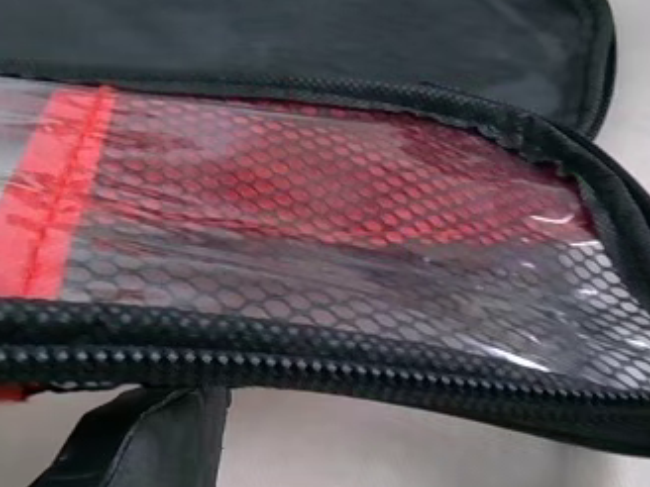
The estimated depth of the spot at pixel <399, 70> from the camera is 22.0cm.
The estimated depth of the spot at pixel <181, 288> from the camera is 10.1cm.
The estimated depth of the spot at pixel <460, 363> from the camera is 8.5cm.
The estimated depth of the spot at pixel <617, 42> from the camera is 23.2cm.
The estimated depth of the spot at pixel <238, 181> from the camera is 13.9cm.
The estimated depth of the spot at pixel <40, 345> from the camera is 7.3cm.
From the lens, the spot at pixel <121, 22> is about 22.8cm away.
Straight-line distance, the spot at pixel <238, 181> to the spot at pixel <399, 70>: 9.6cm.
